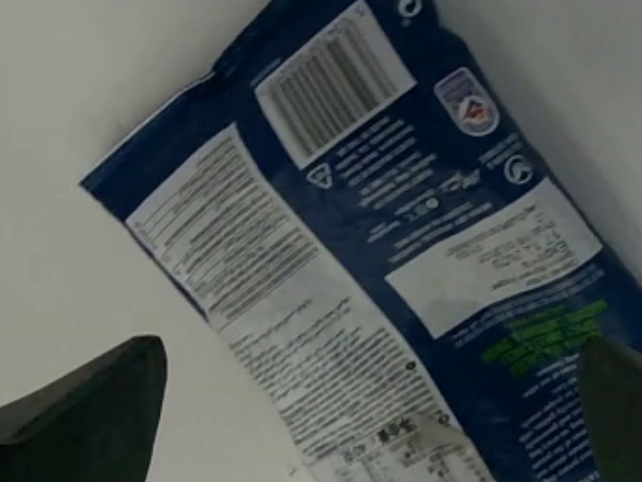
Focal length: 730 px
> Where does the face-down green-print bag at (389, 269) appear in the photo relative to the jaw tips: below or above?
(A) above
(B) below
A
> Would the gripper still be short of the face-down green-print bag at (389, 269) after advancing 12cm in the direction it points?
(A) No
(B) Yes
A
